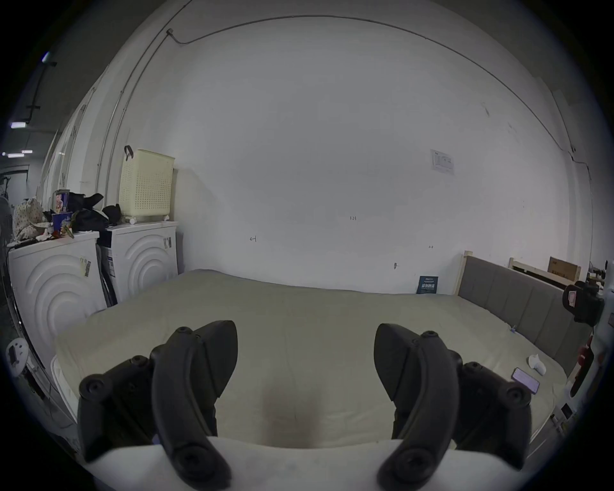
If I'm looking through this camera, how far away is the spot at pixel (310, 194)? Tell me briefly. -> 44.0 inches.
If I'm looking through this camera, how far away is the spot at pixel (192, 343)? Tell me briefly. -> 2.5 inches.
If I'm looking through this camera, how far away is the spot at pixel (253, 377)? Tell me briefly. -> 15.7 inches.
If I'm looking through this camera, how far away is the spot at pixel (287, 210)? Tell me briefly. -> 45.0 inches.
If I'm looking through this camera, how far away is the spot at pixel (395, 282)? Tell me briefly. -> 45.2 inches.
